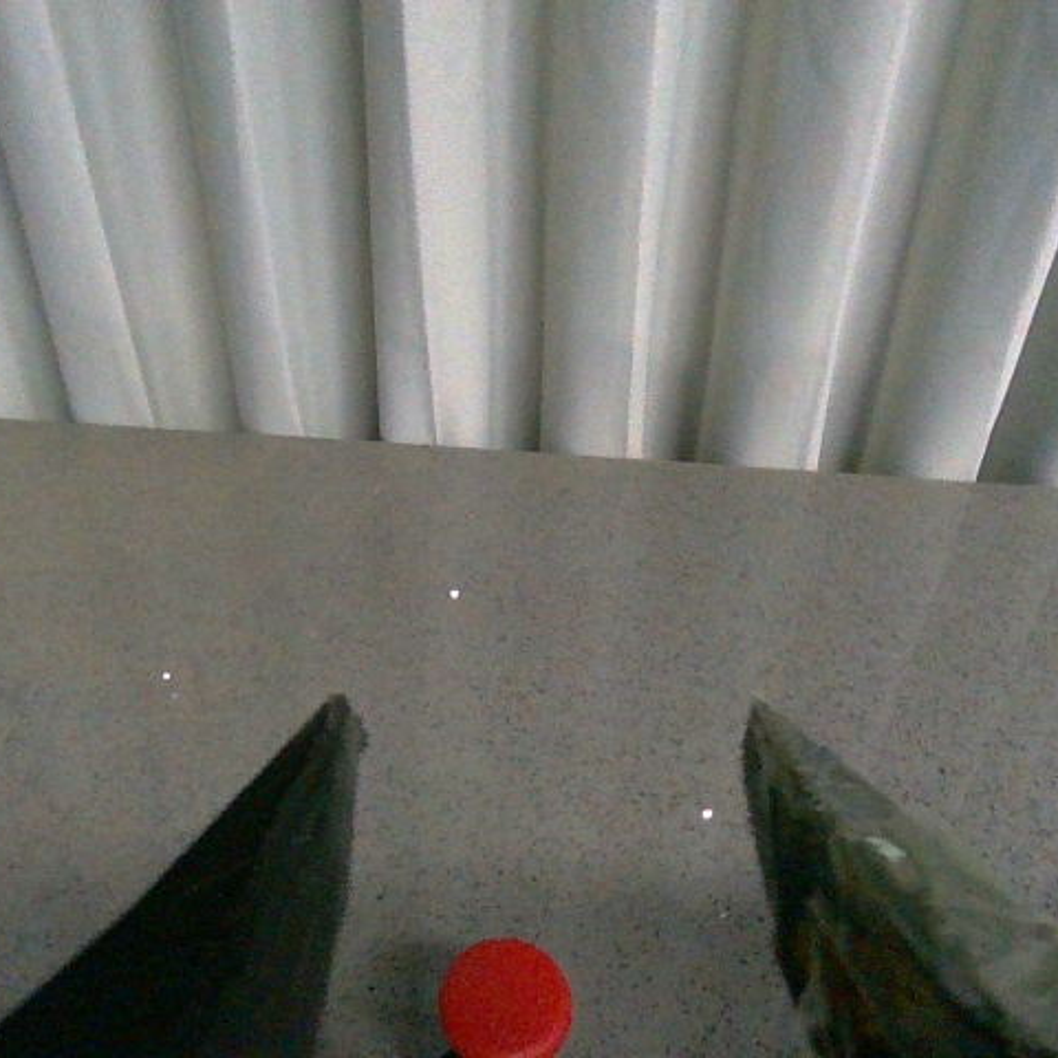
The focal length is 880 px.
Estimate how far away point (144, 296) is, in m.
0.668
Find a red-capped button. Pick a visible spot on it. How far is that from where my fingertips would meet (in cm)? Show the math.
Where the fingertips would meet: at (541, 727), depth ~ 10.2 cm
Red-capped button: at (505, 997), depth ~ 24.3 cm
Ahead = object depth - fingertip depth = 24.3 - 10.2 = 14.1 cm
Right of the fingertips ~ 0.3 cm
Down from the fingertips ~ 10.5 cm
Distance = sqrt(ahead**2 + right**2 + down**2) = sqrt(14.1**2 + 0.3**2 + 10.5**2) = 17.6 cm
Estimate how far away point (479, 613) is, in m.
0.522
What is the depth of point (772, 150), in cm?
55.7
